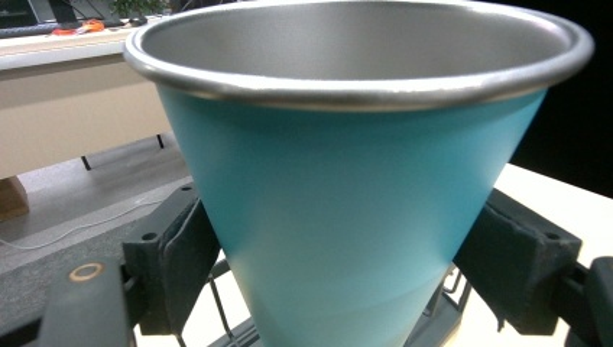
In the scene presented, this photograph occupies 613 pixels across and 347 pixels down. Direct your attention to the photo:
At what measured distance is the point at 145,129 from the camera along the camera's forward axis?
134.4 cm

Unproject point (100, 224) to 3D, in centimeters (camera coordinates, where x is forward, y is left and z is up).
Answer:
(139.0, 92.0, -22.8)

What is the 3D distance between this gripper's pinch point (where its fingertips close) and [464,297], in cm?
18.6

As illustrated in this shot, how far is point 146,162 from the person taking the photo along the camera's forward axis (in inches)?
73.19

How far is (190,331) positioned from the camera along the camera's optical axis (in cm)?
25.8

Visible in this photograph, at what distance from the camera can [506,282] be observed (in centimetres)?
7.3

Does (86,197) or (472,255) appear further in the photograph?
(86,197)

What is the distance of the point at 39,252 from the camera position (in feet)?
4.109

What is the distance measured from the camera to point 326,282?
0.061 m

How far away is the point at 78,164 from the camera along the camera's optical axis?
6.108 feet

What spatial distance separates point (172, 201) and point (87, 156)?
2.290 metres

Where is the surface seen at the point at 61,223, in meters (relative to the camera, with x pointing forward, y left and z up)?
(1.402, 1.105, -0.223)

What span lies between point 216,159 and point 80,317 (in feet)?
0.114

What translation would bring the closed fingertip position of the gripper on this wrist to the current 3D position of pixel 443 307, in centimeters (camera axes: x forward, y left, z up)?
(13.5, -9.9, -9.9)

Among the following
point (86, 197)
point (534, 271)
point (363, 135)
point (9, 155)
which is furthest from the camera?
point (86, 197)

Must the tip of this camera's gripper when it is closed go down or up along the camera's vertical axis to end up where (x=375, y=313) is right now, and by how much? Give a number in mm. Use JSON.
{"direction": "down", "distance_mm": 24}

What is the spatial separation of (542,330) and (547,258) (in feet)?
0.063

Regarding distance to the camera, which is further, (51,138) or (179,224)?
(51,138)

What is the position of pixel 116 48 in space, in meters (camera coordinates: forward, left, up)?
(1.176, 0.718, 0.474)

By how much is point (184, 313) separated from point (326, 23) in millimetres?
90

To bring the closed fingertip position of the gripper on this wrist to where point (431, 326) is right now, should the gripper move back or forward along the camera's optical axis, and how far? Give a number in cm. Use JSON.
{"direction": "forward", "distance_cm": 12.4}

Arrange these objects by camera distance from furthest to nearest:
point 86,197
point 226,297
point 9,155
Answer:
1. point 86,197
2. point 9,155
3. point 226,297

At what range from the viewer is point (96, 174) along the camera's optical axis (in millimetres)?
1759

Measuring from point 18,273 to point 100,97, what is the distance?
2.370 ft

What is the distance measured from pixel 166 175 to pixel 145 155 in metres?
0.322

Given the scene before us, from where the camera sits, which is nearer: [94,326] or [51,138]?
[94,326]

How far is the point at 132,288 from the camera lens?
0.064 metres
